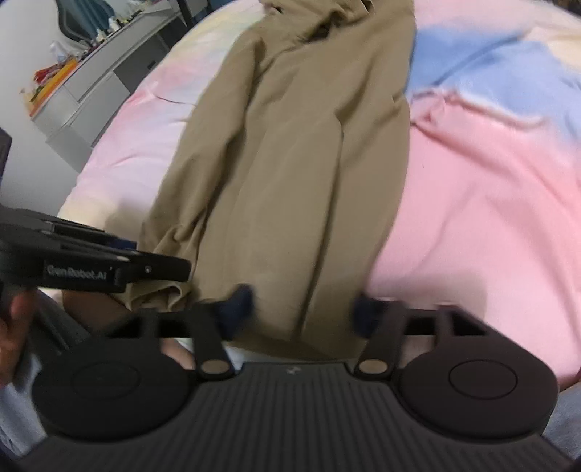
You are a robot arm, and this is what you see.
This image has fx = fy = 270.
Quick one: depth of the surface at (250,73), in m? 0.264 m.
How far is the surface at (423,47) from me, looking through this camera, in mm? 239 mm.
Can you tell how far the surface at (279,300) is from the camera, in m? 0.131 m.
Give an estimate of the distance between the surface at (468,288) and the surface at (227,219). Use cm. 16.8 cm.
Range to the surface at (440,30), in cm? 25.1 cm.
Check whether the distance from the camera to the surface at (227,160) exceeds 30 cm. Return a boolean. False
